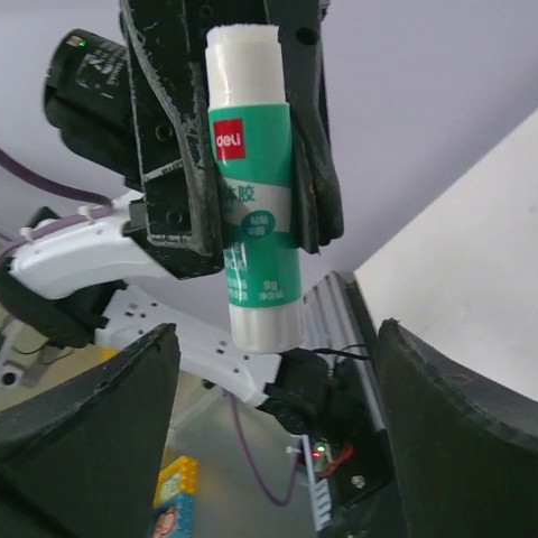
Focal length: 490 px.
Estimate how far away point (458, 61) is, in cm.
67.2
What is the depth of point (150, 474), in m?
0.114
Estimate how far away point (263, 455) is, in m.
0.717
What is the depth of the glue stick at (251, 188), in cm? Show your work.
Real size ~ 1.6 cm
Edge pixels: (221, 191), (290, 186)
Apparent size = sqrt((290 - 221)**2 + (191 - 186)**2) = 69 px
Depth = focal length * real size / apparent size = 490 * 1.6 / 69 = 11.4 cm
